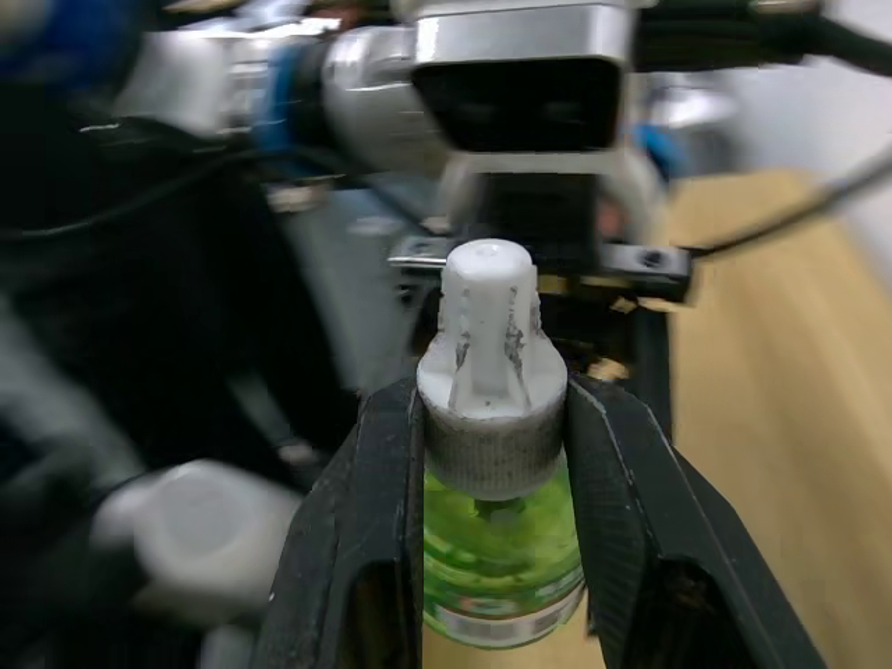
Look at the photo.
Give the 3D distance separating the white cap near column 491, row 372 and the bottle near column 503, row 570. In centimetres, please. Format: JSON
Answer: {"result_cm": 4.2}
